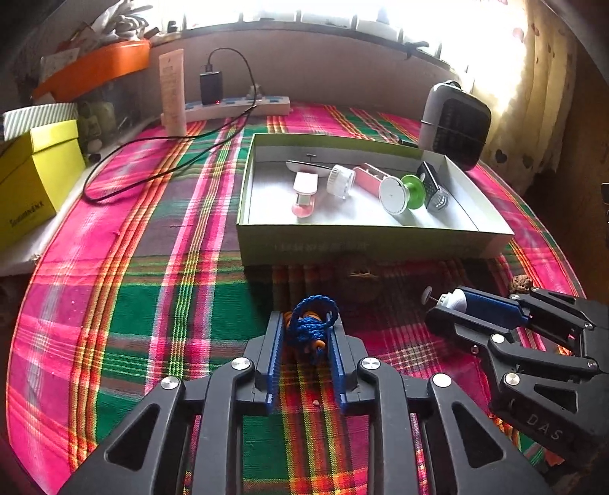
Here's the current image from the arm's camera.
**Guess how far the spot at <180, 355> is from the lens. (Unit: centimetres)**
10.9 centimetres

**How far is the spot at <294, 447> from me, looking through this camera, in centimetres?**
8.5 centimetres

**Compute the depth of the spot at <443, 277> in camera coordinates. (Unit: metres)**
0.159 metres

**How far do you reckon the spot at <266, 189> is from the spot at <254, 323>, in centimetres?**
12.6 centimetres

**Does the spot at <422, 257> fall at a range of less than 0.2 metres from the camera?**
yes

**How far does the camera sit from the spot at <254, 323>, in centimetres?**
12.6 centimetres

